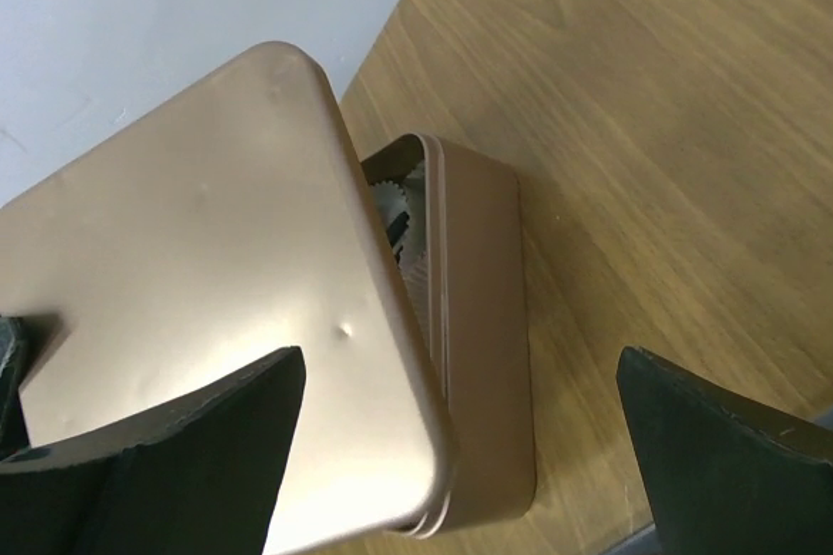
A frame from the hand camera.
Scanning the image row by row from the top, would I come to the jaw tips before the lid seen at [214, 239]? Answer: No.
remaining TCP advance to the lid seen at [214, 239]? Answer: 5.7 centimeters.
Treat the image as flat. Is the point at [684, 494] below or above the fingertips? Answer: Below.
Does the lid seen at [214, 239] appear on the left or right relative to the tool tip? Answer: Left.
